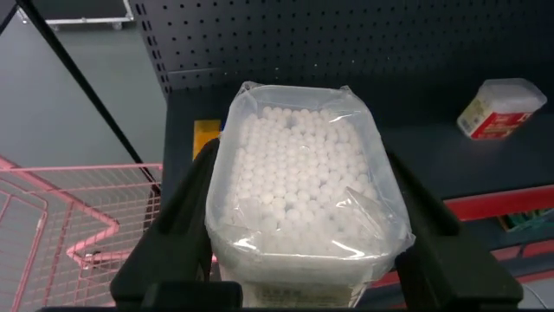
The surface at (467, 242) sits 3.3 inches from the camera.
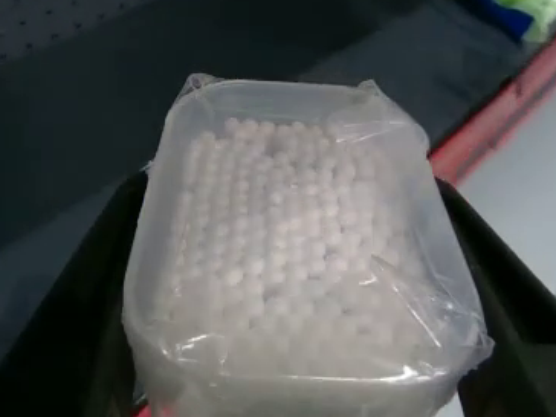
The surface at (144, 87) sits 17.6 inches from the camera.
